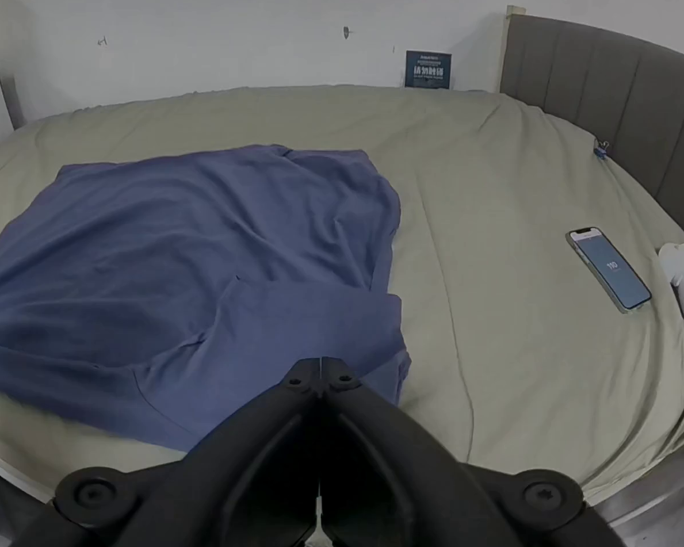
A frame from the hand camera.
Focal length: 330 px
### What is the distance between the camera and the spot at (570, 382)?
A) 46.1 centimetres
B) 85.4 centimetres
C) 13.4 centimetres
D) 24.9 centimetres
D) 24.9 centimetres

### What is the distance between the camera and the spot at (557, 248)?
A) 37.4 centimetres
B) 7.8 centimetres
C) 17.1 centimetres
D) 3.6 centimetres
A) 37.4 centimetres

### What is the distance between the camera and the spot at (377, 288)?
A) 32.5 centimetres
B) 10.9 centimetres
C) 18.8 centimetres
A) 32.5 centimetres

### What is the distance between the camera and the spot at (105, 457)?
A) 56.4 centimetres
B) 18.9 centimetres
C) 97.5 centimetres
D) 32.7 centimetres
B) 18.9 centimetres

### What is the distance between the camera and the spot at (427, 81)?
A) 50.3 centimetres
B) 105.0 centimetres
B) 105.0 centimetres

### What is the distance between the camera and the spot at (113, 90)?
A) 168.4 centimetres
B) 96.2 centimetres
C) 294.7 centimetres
B) 96.2 centimetres

